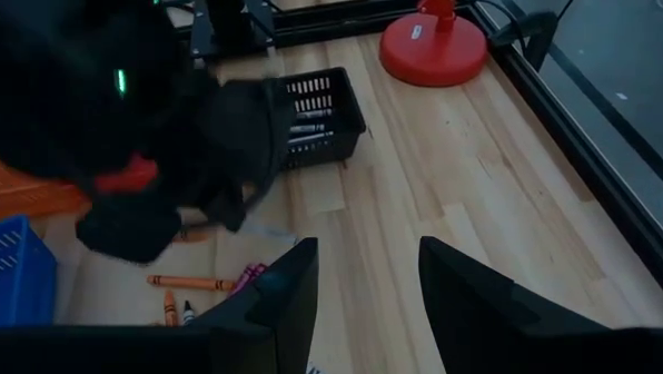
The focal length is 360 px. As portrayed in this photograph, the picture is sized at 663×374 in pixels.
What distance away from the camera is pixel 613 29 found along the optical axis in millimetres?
1980

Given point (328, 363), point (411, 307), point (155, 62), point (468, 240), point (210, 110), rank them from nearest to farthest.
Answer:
point (155, 62) → point (210, 110) → point (328, 363) → point (411, 307) → point (468, 240)

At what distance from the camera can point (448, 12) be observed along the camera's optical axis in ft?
1.582

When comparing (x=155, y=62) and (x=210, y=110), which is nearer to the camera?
(x=155, y=62)

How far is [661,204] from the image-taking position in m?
1.305

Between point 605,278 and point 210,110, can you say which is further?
point 605,278

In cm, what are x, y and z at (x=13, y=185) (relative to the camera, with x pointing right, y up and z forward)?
(-37.7, 0.2, 43.0)

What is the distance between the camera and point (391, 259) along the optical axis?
13.32 inches

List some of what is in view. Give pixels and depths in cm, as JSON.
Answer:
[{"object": "black basket", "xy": [315, 116], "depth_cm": 45.1}]

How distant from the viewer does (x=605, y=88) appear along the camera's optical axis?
169.7 centimetres

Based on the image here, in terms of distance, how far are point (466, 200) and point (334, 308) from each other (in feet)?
0.574

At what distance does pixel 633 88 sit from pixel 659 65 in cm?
26.1

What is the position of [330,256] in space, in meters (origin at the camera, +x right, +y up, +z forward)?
(0.000, -0.066, 0.345)

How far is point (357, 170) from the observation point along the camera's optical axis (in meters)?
0.404

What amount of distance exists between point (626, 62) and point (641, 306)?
6.819ft

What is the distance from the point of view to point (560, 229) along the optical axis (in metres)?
0.345

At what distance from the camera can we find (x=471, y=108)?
1.484 ft

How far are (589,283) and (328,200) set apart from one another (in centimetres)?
25.1
